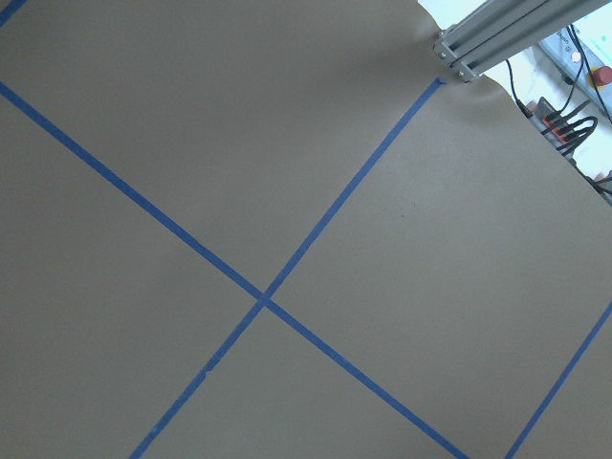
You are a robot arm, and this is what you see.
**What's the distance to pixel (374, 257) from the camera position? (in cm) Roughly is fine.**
54 centimetres

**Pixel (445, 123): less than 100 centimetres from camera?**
yes

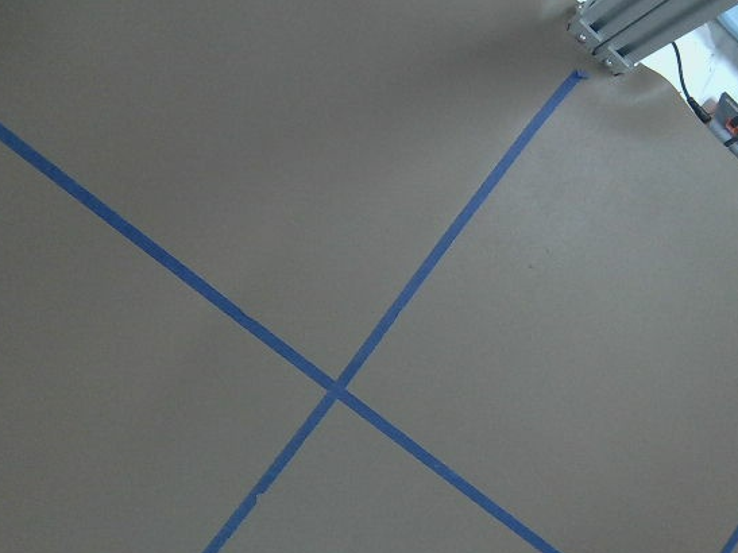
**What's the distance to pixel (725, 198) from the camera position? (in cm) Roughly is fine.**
58 centimetres

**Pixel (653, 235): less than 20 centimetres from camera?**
no

